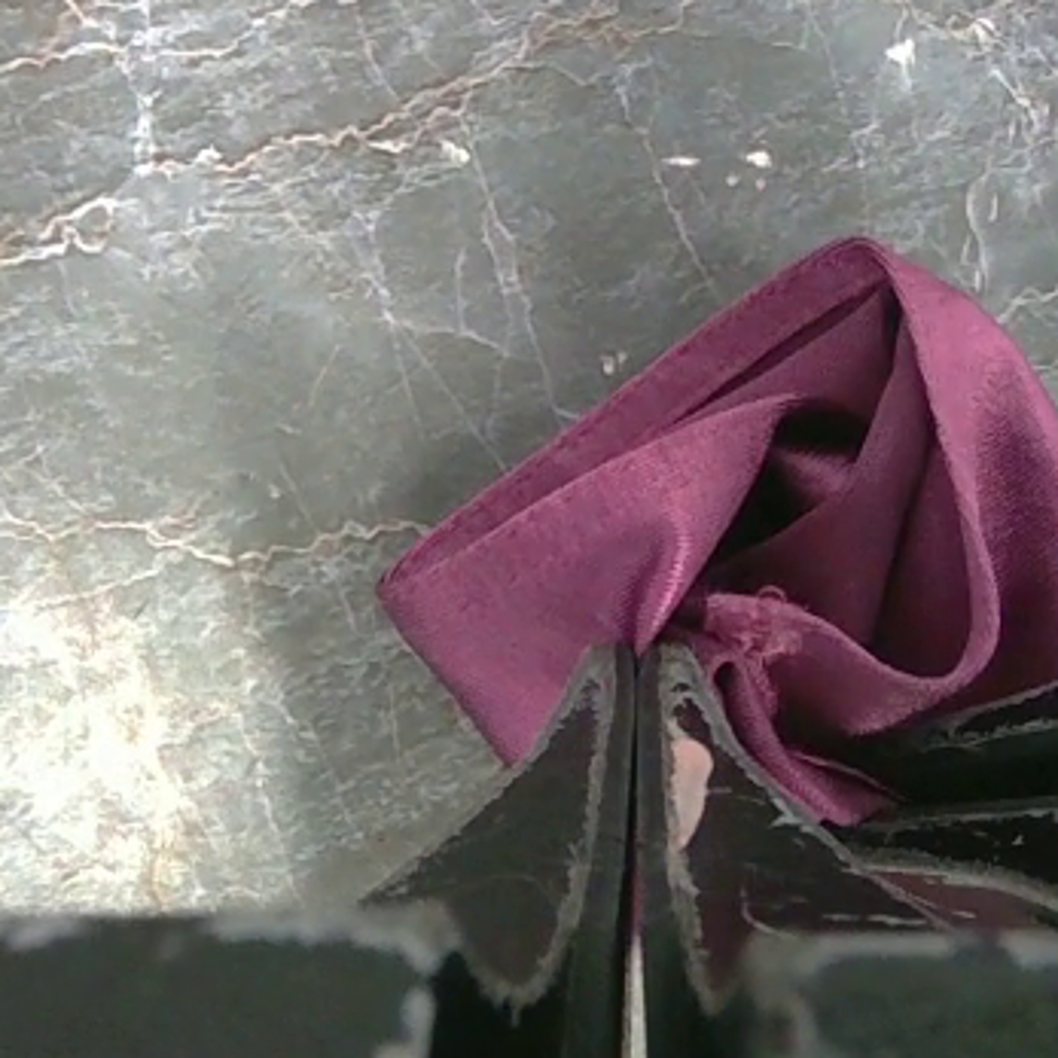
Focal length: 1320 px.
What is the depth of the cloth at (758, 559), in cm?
16.9
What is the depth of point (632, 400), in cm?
16.9
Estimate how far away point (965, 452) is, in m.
0.165
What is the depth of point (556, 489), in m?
0.163
